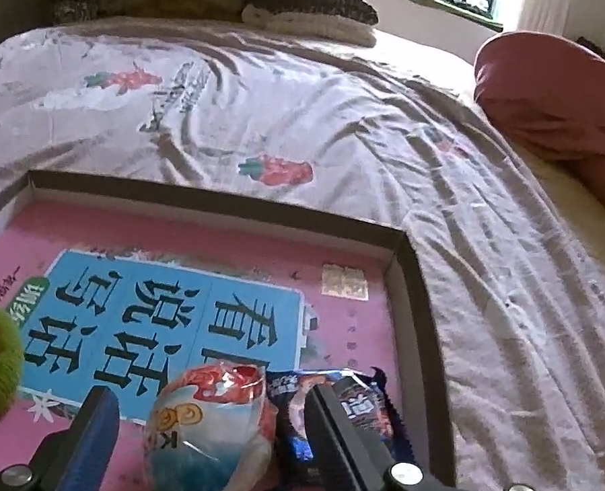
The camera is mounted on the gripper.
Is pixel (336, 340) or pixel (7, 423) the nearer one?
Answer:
Pixel (7, 423).
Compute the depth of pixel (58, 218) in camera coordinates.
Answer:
27 centimeters.
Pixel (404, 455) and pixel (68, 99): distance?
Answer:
51 centimeters.
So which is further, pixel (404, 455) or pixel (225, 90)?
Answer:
Pixel (225, 90).
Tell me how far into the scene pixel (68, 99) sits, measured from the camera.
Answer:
44 centimeters.
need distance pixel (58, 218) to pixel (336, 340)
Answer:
22 centimeters.
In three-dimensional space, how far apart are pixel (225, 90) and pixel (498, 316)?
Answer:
43 centimeters.
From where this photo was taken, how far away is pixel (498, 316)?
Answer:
28 centimeters.
